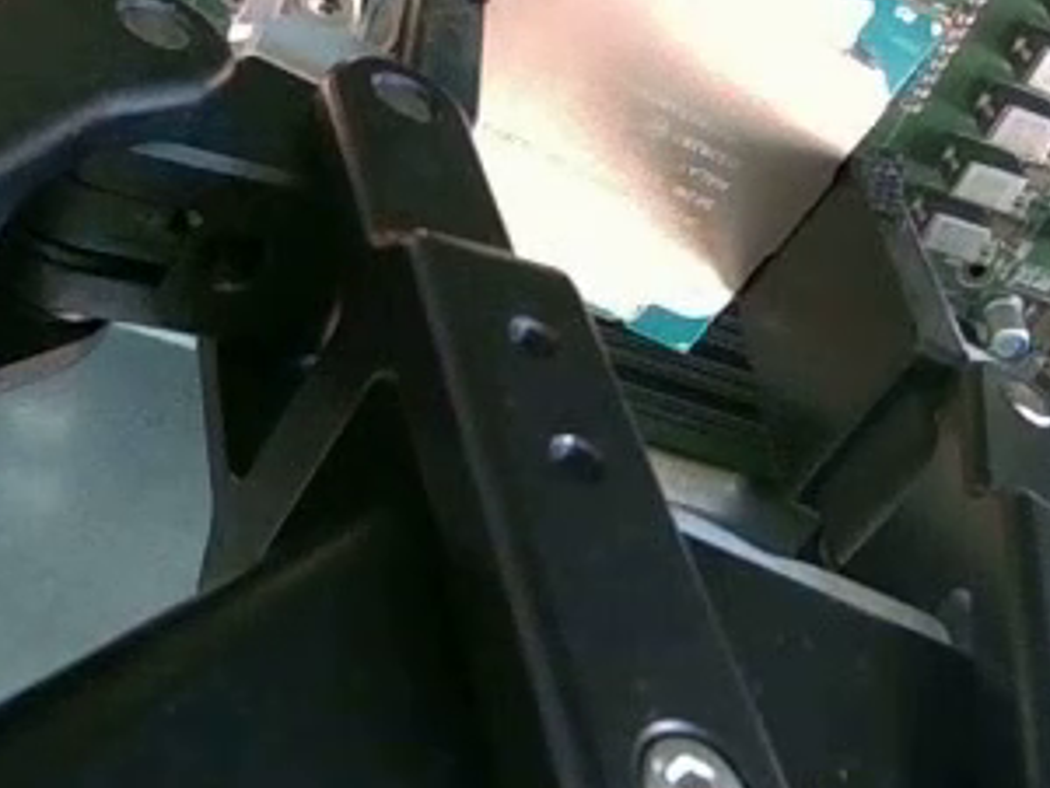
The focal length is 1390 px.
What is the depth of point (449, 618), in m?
0.072
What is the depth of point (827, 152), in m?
0.150
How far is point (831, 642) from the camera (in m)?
0.086
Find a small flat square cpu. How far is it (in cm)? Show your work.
Pixel: (684, 85)
Endpoints: (485, 12), (821, 192)
Size in pixels = √((821 - 485)² + (192 - 12)²) = 381 px
Physical size ≈ 4.2 cm
Depth = focal length · physical size / size in pixels = 1390 · 4.2 / 381 = 15.3 cm
